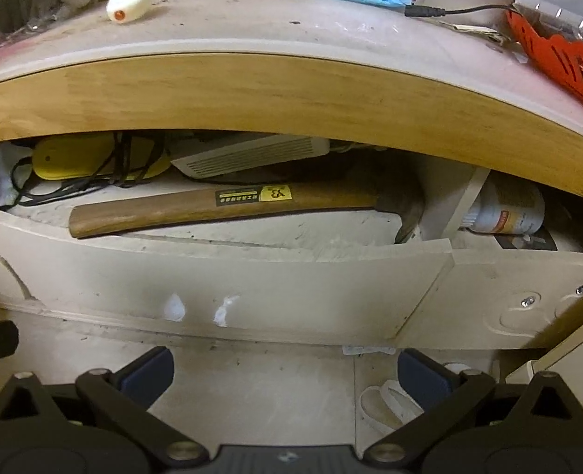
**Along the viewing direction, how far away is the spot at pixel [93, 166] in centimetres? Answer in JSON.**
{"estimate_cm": 29.7}

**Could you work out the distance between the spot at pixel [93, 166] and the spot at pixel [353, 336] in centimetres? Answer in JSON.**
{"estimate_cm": 32.9}

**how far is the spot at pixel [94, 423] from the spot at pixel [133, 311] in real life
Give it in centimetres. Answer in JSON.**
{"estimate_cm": 31.5}

